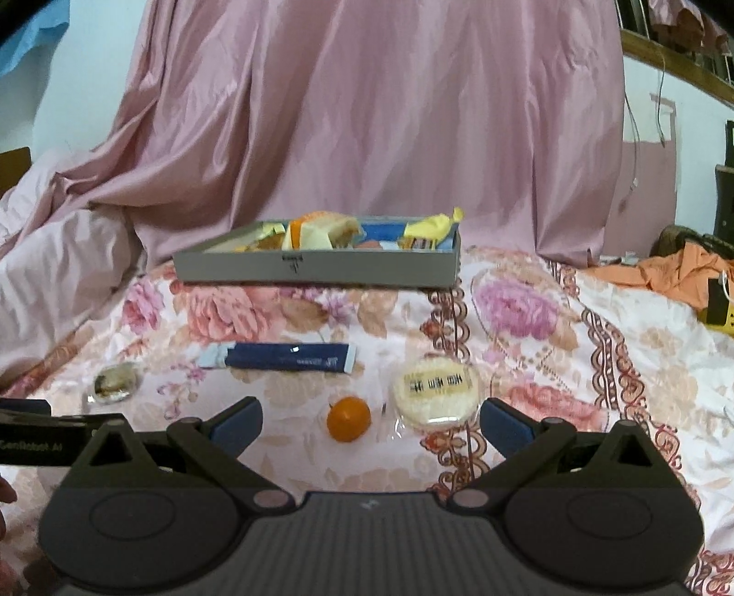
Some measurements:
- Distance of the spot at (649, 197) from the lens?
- ~0.587 meters.
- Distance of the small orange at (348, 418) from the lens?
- ~0.250 meters.
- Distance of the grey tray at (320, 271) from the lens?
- ~0.340 meters.
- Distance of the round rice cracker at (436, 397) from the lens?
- ~0.264 meters.
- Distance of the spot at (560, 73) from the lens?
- ~0.450 meters.
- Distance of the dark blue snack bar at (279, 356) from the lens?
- ~0.336 meters.
